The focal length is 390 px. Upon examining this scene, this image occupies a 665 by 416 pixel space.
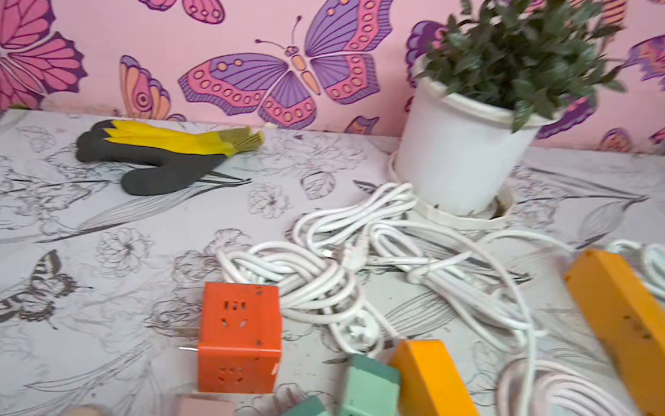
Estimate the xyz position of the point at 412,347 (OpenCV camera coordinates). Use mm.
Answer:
(59, 101, 304)

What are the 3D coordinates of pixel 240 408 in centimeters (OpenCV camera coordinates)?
(-7.1, 14.3, 28.0)

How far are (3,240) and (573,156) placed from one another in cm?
83.7

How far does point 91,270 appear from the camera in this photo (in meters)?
0.34

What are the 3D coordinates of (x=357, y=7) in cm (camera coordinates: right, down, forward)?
(2.8, -25.2, 55.4)

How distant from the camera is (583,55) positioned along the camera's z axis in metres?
0.40

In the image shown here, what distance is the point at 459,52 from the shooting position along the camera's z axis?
0.44m

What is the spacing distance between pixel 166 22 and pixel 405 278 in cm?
42.3

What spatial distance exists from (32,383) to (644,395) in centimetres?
50.4

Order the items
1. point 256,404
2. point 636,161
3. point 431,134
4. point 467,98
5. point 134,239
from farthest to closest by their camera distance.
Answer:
point 636,161 → point 431,134 → point 467,98 → point 134,239 → point 256,404

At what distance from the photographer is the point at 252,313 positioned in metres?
0.28

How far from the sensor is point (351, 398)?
0.28 metres

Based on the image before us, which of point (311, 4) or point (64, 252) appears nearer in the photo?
point (64, 252)

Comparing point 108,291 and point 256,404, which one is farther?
point 108,291

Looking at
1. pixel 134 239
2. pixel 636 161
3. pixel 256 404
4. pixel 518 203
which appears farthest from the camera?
pixel 636 161

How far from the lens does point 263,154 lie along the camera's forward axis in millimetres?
539

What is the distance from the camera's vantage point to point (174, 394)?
0.900ft

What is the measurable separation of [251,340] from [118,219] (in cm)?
22.8

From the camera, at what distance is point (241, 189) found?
1.551ft

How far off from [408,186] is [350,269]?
0.15 metres

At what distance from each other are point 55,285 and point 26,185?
6.01 inches

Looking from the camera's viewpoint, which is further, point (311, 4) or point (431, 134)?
point (311, 4)

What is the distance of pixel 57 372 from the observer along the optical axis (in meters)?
0.26
